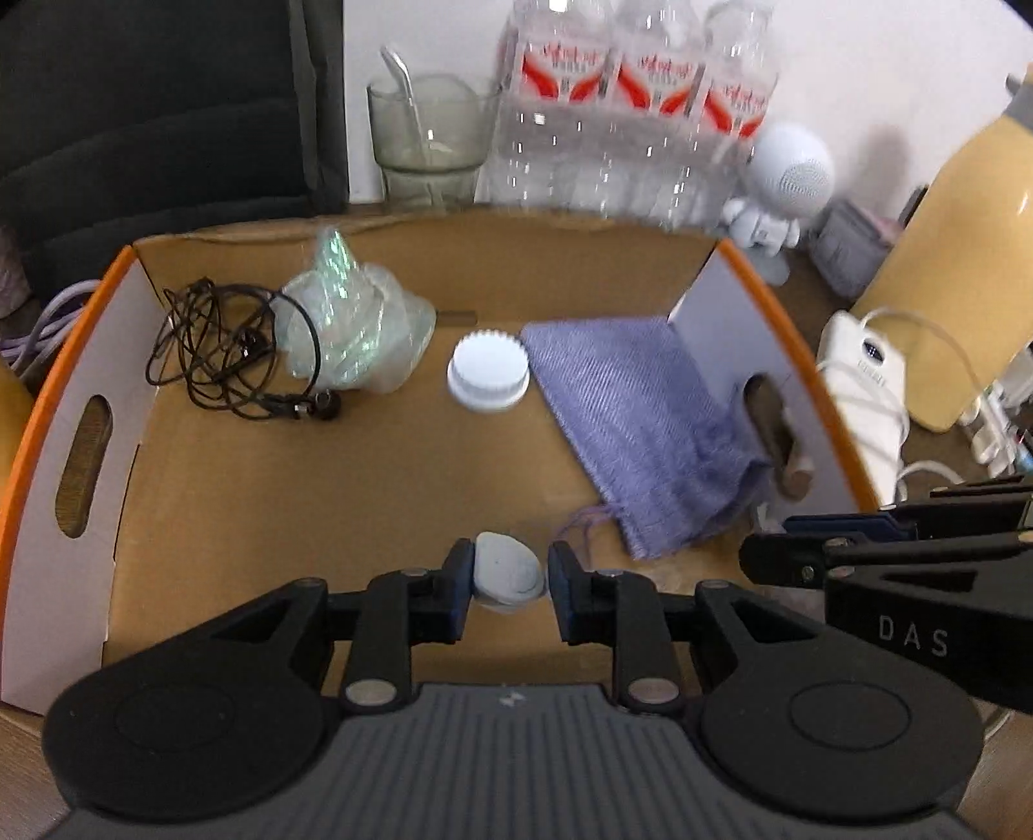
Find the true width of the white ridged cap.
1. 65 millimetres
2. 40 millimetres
2. 40 millimetres
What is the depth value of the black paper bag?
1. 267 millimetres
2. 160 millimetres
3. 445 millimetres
2. 160 millimetres
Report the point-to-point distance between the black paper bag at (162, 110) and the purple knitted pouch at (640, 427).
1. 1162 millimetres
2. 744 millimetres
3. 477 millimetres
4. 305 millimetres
4. 305 millimetres
